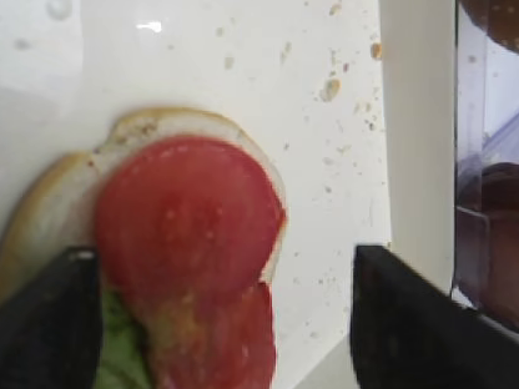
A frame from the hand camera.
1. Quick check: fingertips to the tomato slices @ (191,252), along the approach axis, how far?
Around 0.023 m
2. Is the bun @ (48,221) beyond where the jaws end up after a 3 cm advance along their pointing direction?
No
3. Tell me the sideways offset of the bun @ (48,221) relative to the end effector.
Left: 0.039 m
